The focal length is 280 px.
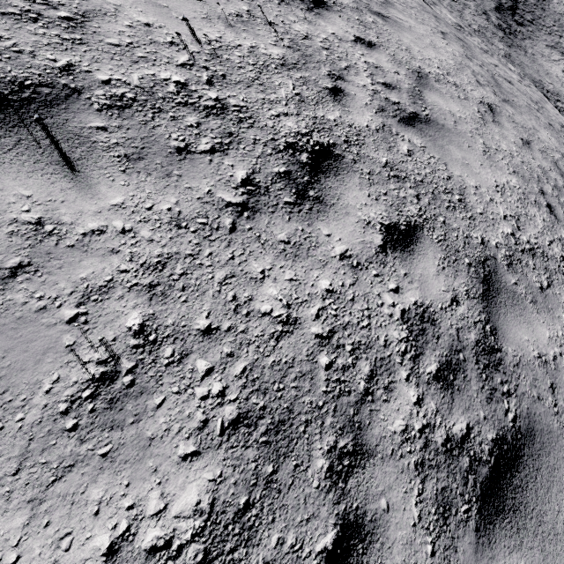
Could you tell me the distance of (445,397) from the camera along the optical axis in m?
2.05

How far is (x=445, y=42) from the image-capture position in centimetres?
756

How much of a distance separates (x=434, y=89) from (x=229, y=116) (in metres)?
4.54

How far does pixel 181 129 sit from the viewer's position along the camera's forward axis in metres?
2.13

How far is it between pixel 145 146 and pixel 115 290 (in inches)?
42.5

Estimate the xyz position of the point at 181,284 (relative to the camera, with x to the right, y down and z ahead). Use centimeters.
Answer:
(-59, 1, 164)

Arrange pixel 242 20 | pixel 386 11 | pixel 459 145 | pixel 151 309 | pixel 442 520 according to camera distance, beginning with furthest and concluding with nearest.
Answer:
pixel 386 11, pixel 459 145, pixel 242 20, pixel 442 520, pixel 151 309

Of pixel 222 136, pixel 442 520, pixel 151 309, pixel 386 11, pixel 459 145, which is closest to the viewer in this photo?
pixel 151 309

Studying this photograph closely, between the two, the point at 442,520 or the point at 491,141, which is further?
the point at 491,141

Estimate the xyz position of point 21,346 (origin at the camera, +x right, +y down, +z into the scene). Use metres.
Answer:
(-1.15, 0.29, 1.25)

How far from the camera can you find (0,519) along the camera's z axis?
102 centimetres

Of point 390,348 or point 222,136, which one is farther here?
point 222,136

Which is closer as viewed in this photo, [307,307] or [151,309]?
[151,309]

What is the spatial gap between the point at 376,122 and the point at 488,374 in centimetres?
296

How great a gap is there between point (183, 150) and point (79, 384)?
164 centimetres

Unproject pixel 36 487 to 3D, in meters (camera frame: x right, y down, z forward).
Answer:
(-0.95, 0.80, 1.09)

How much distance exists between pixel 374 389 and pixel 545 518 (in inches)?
61.8

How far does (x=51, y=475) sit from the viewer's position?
3.67 ft

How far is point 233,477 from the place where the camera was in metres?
1.34

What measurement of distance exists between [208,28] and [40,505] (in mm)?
3911

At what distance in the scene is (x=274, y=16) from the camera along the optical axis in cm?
373

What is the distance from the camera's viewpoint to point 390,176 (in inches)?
118

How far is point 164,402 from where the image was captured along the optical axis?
1.37m
